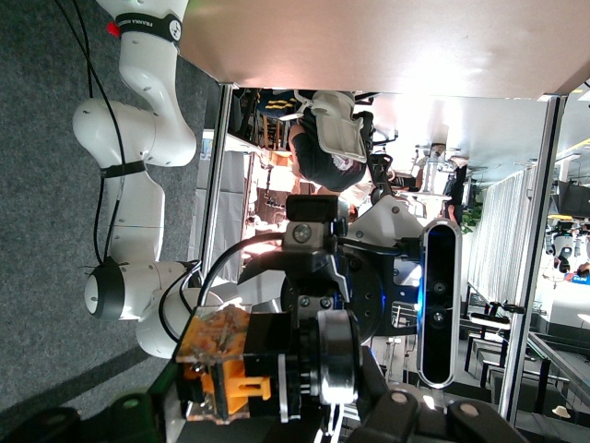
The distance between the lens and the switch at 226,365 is 12.2 cm.
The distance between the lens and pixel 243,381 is 12.3 cm.
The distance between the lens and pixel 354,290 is 28.6 cm.
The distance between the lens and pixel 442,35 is 87.0 cm.
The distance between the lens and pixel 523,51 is 89.4 cm.
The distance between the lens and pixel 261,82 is 137.0 cm.
